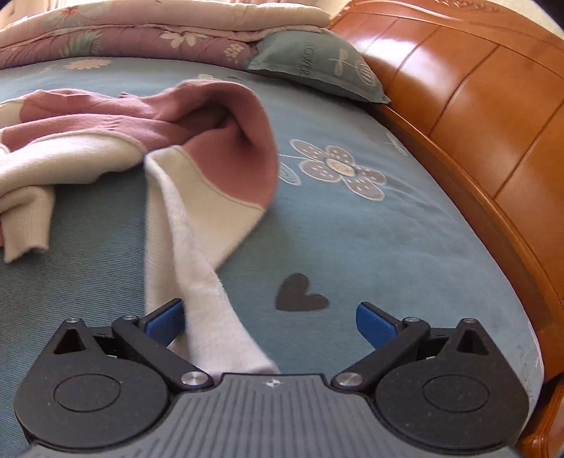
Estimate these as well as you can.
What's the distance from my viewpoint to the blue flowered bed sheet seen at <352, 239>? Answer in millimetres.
259mm
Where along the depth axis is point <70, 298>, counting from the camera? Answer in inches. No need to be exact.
5in
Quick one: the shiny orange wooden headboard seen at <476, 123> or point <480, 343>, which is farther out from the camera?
the shiny orange wooden headboard seen at <476, 123>
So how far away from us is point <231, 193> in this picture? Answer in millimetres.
231mm
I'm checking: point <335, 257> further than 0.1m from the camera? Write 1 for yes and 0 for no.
1
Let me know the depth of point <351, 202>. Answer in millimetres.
312mm
